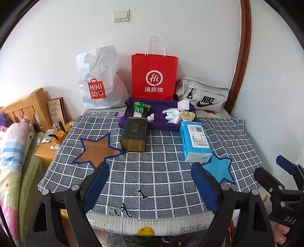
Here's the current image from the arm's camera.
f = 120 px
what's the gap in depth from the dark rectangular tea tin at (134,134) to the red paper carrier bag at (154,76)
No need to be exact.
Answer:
16 cm
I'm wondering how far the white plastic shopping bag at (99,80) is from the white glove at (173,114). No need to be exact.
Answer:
37 cm
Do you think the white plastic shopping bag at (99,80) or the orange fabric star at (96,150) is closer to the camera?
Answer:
The orange fabric star
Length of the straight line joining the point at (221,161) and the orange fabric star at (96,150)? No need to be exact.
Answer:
46 cm
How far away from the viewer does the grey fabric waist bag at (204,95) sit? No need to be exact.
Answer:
59 cm
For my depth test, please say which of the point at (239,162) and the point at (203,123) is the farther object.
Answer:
The point at (203,123)
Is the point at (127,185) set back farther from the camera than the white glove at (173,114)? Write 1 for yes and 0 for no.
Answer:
0
